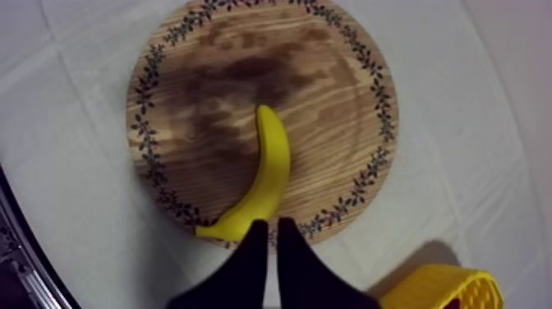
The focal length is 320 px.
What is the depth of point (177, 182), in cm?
30.9
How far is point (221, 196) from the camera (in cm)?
32.1
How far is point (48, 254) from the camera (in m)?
0.279
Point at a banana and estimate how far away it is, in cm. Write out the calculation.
Position in the image: (255, 207)
Endpoints: (226, 239), (283, 127)
Size in pixels = √((283 − 226)² + (239 − 127)²) = 126 px
Actual size ≈ 12.2 cm
Depth = focal length × actual size ÷ size in pixels = 320 × 12.2 ÷ 126 = 31.0 cm
